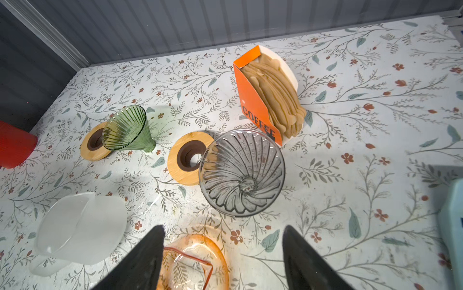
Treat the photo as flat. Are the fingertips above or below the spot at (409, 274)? above
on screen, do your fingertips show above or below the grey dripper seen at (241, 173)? below
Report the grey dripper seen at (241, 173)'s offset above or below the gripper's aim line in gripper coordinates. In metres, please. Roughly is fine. down 0.07 m
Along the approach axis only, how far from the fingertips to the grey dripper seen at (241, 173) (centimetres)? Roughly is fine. 15 cm
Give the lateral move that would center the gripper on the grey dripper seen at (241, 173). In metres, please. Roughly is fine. right 0.03 m
